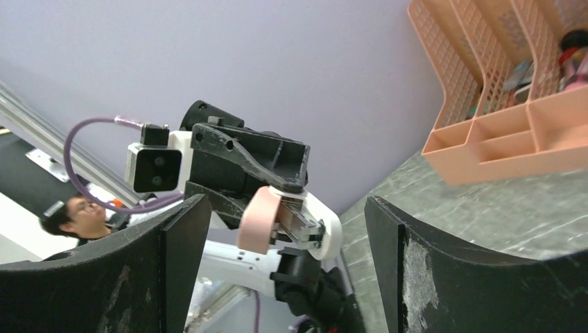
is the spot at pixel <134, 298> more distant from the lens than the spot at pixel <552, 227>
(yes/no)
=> No.
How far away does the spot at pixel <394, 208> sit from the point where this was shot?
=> Estimated at 11.8 centimetres.
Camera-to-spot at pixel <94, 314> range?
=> I'd say 6.6 centimetres.
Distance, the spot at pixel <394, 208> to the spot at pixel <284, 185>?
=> 8.3 centimetres or so.
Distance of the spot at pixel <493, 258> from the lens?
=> 6.8 centimetres.
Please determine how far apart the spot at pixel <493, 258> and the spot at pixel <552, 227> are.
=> The distance is about 42.4 centimetres.
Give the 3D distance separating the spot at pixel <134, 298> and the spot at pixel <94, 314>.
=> Straight line: 1.6 centimetres.
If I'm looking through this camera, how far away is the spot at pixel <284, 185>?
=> Its depth is about 18.7 centimetres.
